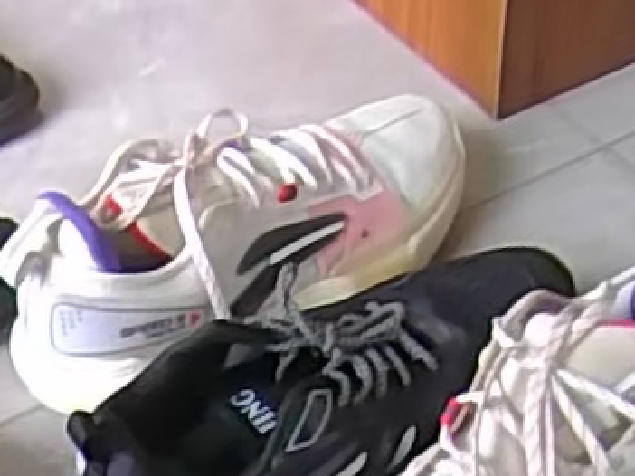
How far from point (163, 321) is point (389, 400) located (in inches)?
4.83

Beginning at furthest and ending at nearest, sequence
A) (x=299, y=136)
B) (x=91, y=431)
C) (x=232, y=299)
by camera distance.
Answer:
(x=299, y=136) → (x=232, y=299) → (x=91, y=431)

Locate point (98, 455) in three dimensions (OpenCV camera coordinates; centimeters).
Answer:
(-8.9, 8.9, 46.7)

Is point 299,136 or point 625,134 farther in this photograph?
point 625,134

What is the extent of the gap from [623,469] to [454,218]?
26.5 cm

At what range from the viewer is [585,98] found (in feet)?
2.647

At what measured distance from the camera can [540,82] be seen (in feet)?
2.650

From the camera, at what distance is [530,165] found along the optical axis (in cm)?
76.2

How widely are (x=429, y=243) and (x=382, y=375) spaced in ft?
0.483

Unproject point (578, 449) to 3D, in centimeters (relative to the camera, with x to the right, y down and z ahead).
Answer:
(10.9, 8.9, 49.6)

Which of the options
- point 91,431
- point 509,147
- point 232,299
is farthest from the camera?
point 509,147

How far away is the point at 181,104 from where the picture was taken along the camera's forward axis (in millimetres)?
831

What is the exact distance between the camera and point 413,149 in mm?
693

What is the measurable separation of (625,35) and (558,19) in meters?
0.063

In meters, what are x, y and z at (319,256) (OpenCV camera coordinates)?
(0.001, 0.010, 0.639)

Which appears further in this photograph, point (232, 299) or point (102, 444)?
point (232, 299)

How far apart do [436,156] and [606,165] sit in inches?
5.05

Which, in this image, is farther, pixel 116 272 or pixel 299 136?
pixel 299 136

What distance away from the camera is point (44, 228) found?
55.6 centimetres

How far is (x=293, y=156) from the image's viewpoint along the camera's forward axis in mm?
647

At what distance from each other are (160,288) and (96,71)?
34.7cm

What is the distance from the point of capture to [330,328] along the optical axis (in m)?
0.550

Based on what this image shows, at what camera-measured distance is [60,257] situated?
0.564 metres
